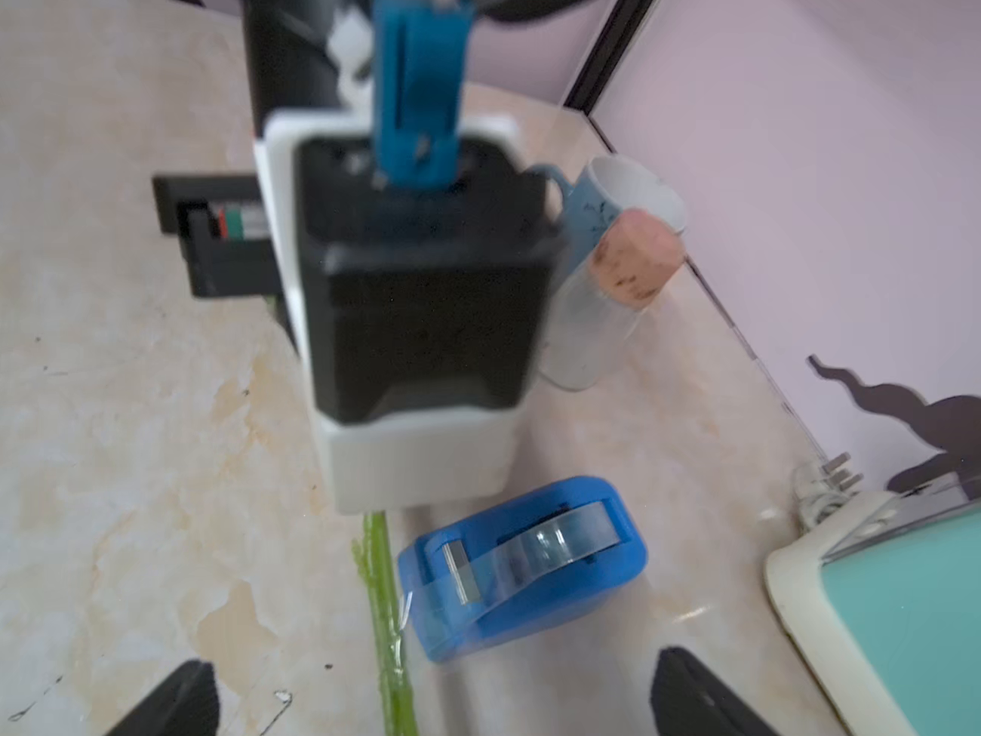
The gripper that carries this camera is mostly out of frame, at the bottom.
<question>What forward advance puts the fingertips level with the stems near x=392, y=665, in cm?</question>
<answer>About 9.5 centimetres.</answer>
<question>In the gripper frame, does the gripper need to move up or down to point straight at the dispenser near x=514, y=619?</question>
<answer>Down.</answer>
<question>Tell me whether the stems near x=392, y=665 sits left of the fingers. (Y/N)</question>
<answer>Y.</answer>
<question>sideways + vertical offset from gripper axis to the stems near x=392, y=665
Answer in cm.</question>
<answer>Left 2.2 centimetres and down 12.0 centimetres.</answer>
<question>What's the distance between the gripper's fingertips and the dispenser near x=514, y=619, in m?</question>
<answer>About 0.151 metres.</answer>
